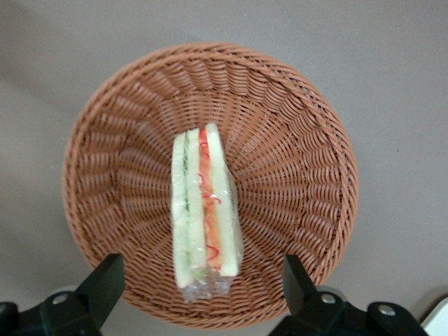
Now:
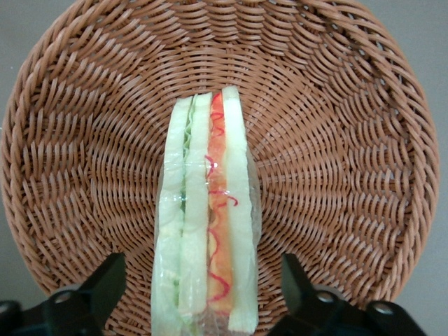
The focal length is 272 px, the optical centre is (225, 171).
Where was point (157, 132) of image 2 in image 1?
[165, 158]
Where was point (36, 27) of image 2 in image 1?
[72, 95]
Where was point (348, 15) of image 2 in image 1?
[279, 72]
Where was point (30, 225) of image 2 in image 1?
[86, 232]
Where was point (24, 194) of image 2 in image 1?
[80, 212]
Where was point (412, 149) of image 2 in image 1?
[336, 152]
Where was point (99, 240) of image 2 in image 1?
[132, 240]
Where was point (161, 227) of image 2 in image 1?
[175, 221]
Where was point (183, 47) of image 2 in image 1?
[176, 97]
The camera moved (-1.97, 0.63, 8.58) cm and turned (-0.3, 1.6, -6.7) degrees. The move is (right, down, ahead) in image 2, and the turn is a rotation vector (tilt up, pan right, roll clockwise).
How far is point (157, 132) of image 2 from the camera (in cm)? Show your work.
Same point in image 1: (165, 158)
Lens distortion: small
Without the rotation = (165, 158) rotated by (0.3, -1.6, 6.7) degrees = (159, 149)
Parallax in y = 149 - 132 = 17 px
Pixels from centre = 149 - 171 = -22 px
Depth = (focal length · move down - pixels from centre · move ahead) / parallax = (272 · 0.63 - (-22) · 8.58) / 17 = (171.36 - (-188.76)) / 17 = 360.12 / 17 = 21.2 cm
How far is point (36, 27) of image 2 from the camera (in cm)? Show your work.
Same point in image 1: (72, 95)
Lens distortion: small
Without the rotation = (72, 95) rotated by (0.3, -1.6, 6.7) degrees = (72, 74)
Parallax in y = 74 - 27 = 47 px
Pixels from centre = 74 - 171 = -97 px
Depth = (focal length · move down - pixels from centre · move ahead) / parallax = (272 · 0.63 - (-97) · 8.58) / 47 = (171.36 - (-832.26)) / 47 = 1003.62 / 47 = 21.4 cm
